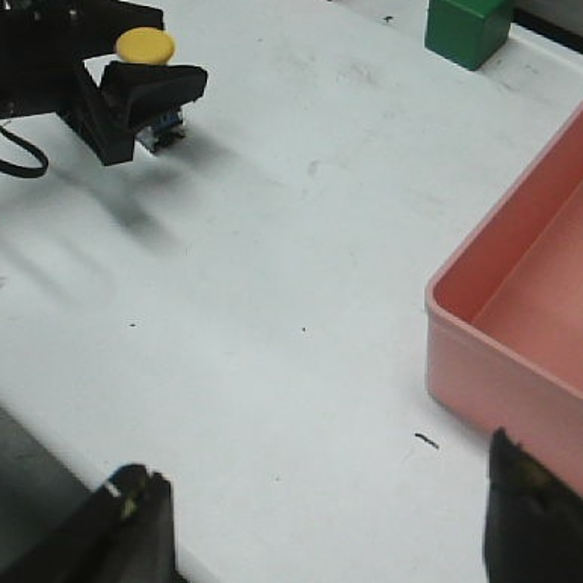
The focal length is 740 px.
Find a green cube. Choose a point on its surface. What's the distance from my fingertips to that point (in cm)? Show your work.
Where the fingertips would meet: at (328, 514), depth ≈ 11.7 cm
Green cube: at (470, 9), depth ≈ 54.2 cm
Forward = object depth - fingertip depth = 54.2 - 11.7 = 42.5 cm
Right of the fingertips ≈ 11.3 cm
Down from the fingertips ≈ -24.9 cm
Straight-line distance = sqrt(forward^2 + right^2 + down^2) = sqrt(42.5^2 + 11.3^2 + (-24.9)^2) = 50.5 cm
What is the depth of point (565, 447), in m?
0.369
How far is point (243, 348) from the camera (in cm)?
45.4
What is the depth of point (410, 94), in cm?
56.8
